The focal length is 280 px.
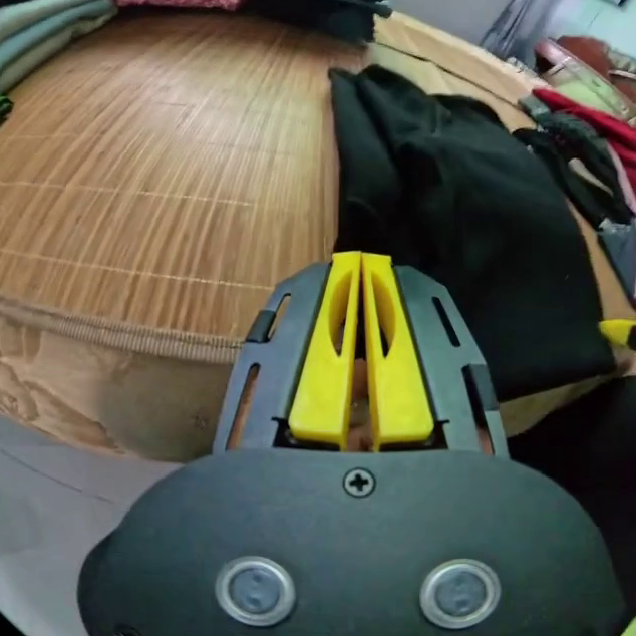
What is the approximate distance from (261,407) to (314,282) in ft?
0.164

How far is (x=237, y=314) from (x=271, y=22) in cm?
80.8

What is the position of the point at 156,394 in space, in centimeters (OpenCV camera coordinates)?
(-12.2, 6.1, 19.7)

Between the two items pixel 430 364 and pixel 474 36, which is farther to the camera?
pixel 474 36

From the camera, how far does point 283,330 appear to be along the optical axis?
8.9cm

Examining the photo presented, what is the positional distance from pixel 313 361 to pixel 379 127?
284 millimetres

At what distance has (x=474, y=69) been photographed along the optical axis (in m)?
0.752

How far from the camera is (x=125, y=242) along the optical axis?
20.4cm

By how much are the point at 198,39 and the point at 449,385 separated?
706 millimetres

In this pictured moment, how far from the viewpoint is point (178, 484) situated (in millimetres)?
53

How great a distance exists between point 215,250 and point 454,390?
0.208 metres

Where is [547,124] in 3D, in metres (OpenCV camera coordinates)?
(0.724, -0.588, 0.555)

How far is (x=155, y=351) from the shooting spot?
0.185 m

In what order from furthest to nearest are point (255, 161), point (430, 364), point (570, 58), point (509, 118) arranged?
point (570, 58), point (509, 118), point (255, 161), point (430, 364)

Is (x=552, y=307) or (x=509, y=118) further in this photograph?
(x=509, y=118)

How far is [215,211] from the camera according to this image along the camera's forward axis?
9.26 inches

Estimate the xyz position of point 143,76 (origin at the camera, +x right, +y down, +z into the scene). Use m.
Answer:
(-0.293, -0.349, 0.291)

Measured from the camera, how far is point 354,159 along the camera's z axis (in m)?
0.225

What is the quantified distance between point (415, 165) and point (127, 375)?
293 millimetres

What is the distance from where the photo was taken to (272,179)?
0.265 meters

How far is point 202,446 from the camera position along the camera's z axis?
0.232 m

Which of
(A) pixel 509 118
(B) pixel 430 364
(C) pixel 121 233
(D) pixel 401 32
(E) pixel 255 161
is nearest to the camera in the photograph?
(B) pixel 430 364

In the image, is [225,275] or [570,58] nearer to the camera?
[225,275]
